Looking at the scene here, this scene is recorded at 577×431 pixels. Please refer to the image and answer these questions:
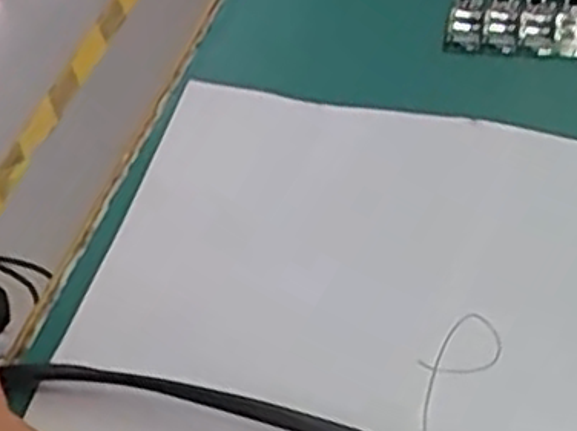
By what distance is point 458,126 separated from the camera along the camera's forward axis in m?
0.268

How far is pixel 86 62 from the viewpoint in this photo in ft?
4.795

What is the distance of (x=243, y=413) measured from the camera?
0.224 meters

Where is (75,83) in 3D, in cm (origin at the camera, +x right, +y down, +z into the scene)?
(-29.4, -18.3, 139.0)

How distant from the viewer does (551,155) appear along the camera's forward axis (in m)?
0.263

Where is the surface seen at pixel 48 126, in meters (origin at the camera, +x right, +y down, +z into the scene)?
(-0.323, -0.119, 1.350)

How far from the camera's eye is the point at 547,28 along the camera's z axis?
0.293m

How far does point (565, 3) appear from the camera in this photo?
0.974ft

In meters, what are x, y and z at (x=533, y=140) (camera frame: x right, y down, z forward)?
(0.068, -0.021, 0.265)

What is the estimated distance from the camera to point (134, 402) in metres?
0.234

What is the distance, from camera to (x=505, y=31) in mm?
296

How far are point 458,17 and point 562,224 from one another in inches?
2.97

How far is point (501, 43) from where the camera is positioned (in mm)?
293
